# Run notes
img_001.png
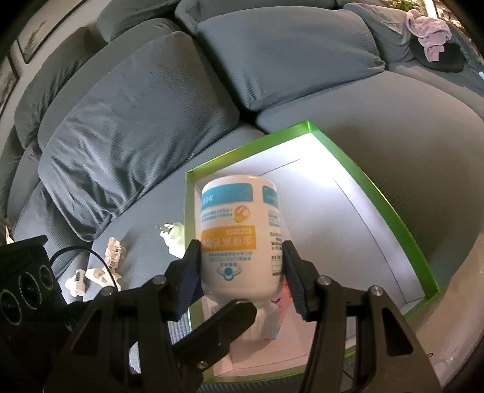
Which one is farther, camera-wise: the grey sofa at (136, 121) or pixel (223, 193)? grey sofa at (136, 121)
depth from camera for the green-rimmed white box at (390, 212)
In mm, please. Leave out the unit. 130
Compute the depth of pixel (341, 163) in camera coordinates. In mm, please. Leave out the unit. 196
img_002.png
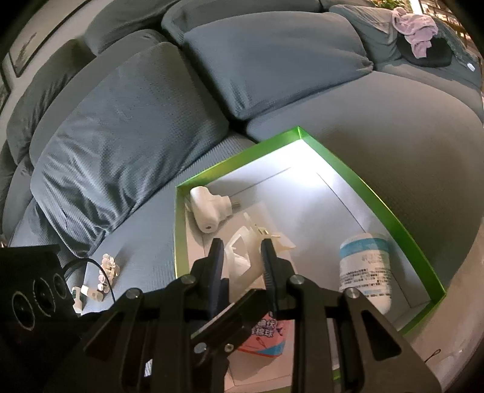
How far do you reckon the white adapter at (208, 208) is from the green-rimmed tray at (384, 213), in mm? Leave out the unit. 201
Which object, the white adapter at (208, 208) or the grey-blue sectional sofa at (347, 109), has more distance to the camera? grey-blue sectional sofa
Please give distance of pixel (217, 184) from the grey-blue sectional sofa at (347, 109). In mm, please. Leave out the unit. 338
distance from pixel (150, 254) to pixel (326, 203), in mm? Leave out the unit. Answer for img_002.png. 301
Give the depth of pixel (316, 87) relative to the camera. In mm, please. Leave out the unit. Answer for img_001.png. 406
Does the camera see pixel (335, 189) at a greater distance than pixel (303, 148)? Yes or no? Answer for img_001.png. no
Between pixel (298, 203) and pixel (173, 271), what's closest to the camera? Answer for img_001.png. pixel (173, 271)
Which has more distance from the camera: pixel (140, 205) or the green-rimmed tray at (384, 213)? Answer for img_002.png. pixel (140, 205)
